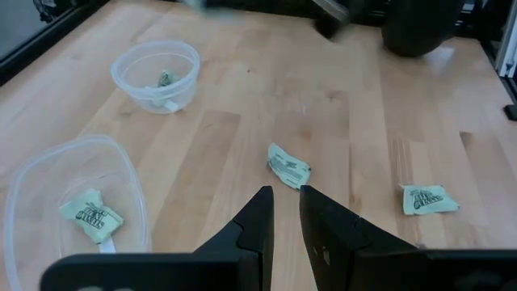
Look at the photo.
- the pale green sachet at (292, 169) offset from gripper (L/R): Right: 24 millimeters
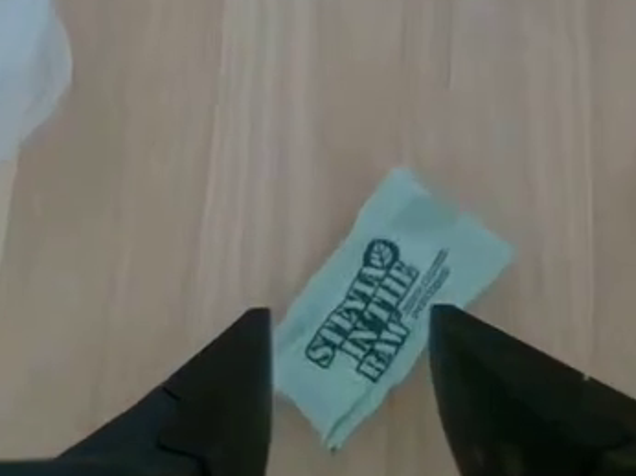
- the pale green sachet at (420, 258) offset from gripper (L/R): Right: 19 millimeters
